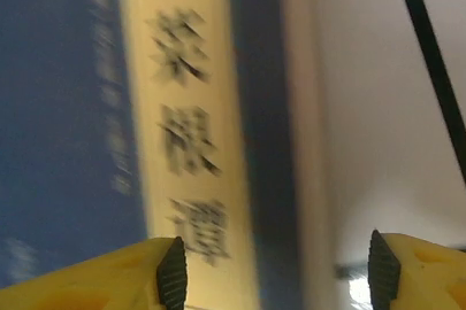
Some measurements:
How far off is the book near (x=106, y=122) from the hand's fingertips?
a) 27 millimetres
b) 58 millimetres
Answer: b)
